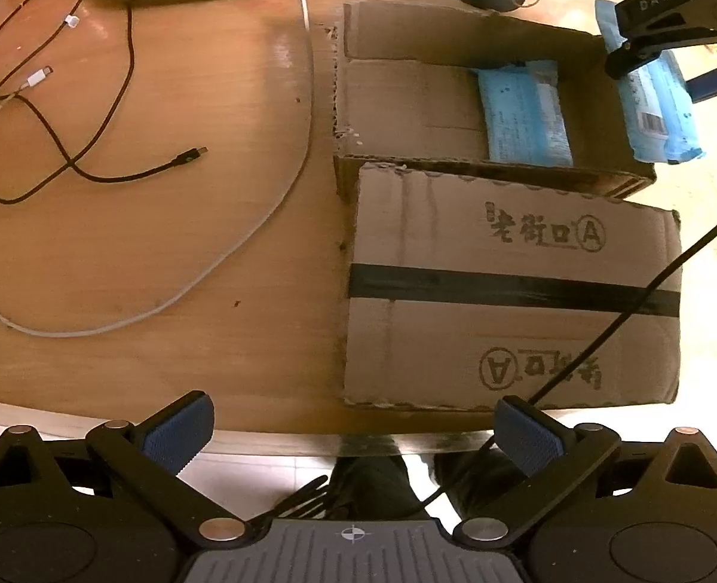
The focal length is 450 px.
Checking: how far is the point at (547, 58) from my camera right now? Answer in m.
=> Approximately 0.315 m.
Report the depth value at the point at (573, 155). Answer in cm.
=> Approximately 33.6 cm.
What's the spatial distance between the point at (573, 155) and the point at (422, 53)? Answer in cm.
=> Approximately 15.3 cm.
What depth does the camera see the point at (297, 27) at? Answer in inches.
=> Approximately 13.4 in.
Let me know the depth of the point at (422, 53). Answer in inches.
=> Approximately 12.7 in.
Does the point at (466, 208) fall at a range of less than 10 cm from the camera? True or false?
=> False.
